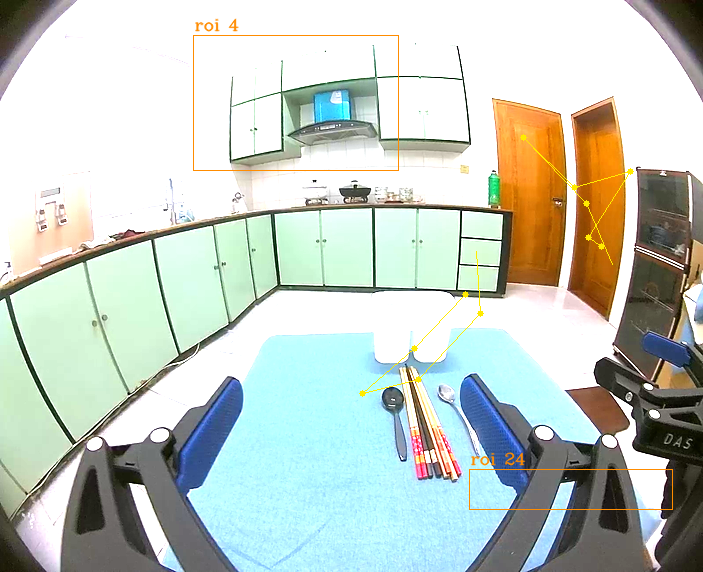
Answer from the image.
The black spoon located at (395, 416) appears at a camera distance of 0.362m.
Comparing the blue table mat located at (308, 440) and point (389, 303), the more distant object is point (389, 303).
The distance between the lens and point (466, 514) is 0.201m.
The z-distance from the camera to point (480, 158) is 2.204m.
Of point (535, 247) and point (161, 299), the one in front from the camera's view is point (161, 299).
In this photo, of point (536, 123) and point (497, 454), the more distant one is point (536, 123).
